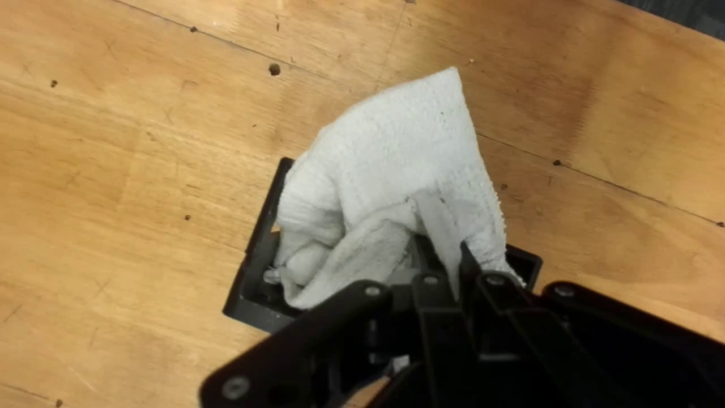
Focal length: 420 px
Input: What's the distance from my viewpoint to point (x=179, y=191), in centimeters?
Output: About 32.2 centimeters.
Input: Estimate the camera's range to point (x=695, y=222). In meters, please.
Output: About 0.340 meters.
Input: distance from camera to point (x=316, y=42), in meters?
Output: About 0.328 meters.
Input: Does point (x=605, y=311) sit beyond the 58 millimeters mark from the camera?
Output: Yep.
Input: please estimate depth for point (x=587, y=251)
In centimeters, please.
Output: About 33.6 centimeters.
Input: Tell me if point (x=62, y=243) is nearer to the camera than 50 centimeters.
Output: Yep.
